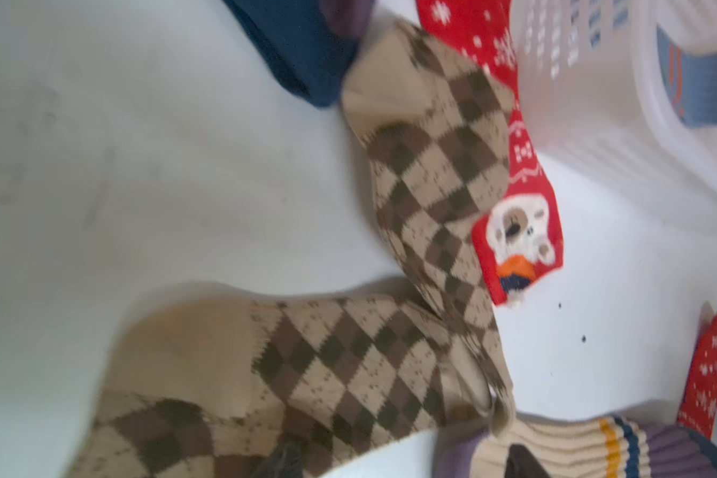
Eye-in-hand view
On the horizontal axis of the image, the gripper is positioned relative to the basket at (602, 4) on the left.
The vertical direction in the image that takes the gripper toward the basket at (602, 4) is up.
